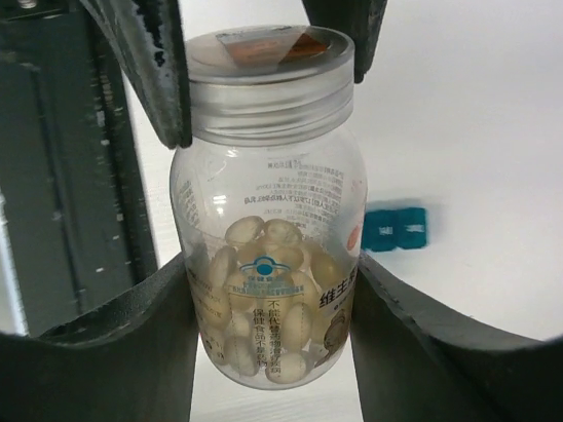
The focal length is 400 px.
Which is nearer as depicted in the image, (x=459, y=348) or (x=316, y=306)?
(x=459, y=348)

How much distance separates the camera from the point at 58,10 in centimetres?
39.0

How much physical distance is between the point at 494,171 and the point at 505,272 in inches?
4.08

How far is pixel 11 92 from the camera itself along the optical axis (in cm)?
39.4

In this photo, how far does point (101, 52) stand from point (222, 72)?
0.38m

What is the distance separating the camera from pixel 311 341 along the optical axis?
114mm

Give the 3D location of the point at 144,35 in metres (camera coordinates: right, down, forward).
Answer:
(-0.023, -0.030, 0.067)

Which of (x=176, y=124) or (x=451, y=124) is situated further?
(x=451, y=124)

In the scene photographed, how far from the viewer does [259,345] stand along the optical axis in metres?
0.11

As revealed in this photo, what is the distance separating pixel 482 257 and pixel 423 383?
38.8 cm

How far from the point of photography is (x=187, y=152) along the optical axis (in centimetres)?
9.3

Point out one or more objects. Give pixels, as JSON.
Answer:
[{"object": "clear bottle", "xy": [271, 216]}]

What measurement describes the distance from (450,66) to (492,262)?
0.666ft

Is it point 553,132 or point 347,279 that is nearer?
point 347,279

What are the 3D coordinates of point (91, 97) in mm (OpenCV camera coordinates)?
(-189, -114, 396)

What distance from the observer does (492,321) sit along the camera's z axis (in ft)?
1.36

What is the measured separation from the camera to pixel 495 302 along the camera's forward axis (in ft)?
1.35

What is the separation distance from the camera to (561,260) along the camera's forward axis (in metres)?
0.41
